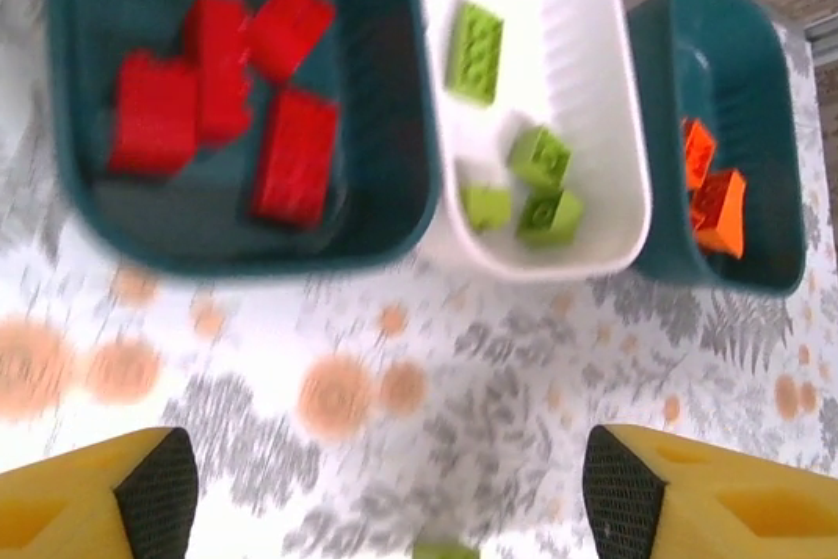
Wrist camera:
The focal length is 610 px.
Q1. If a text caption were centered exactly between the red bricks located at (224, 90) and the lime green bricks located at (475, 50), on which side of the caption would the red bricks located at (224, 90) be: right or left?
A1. Left

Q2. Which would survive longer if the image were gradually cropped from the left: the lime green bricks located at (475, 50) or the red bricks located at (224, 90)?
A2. The lime green bricks

